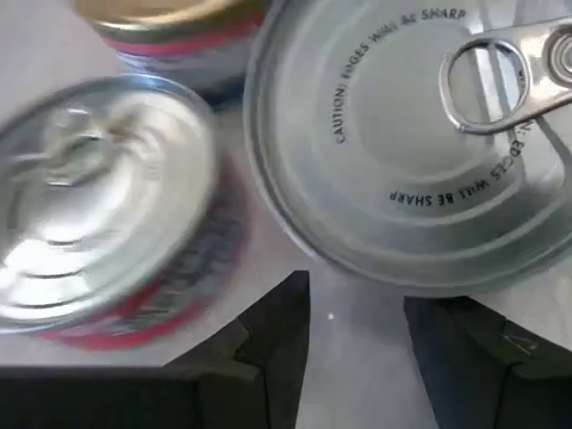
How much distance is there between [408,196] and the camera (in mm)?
87

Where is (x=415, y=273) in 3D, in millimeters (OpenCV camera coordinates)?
(29, 13, 85)

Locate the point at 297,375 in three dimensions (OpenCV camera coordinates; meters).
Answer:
(0.003, 0.035, 0.083)

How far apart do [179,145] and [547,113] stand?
4.09 inches

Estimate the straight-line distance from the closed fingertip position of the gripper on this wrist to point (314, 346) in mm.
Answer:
29

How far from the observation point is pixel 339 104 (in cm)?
9.6

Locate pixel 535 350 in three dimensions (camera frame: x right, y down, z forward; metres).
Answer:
(0.040, 0.022, 0.058)

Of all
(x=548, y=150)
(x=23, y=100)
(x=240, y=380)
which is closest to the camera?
(x=240, y=380)

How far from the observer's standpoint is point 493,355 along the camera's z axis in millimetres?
58

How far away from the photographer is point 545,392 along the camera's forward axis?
46 mm

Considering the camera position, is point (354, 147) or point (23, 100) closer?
point (354, 147)

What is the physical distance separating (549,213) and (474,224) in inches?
0.61

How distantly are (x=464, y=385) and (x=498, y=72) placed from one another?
0.067 metres

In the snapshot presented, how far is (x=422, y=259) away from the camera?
85 millimetres

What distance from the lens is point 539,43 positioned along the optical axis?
79mm

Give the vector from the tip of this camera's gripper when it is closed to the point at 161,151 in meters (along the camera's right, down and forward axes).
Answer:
(-0.061, -0.040, 0.022)

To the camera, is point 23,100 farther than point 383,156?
Yes

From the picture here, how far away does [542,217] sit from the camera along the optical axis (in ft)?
0.253

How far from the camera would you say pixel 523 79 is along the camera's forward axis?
0.080 m

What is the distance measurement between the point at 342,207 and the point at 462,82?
40mm

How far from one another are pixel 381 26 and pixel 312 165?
0.129 feet

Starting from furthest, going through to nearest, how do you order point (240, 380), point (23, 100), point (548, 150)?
point (23, 100) > point (548, 150) > point (240, 380)

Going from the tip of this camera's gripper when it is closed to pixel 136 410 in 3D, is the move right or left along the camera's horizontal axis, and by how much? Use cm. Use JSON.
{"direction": "left", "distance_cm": 3.5}

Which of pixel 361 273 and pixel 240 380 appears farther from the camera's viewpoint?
pixel 361 273

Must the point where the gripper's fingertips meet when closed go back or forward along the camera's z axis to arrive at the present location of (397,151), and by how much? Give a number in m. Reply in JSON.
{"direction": "back", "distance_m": 0.020}

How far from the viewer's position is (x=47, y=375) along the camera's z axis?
37 mm

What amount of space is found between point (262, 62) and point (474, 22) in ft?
0.175
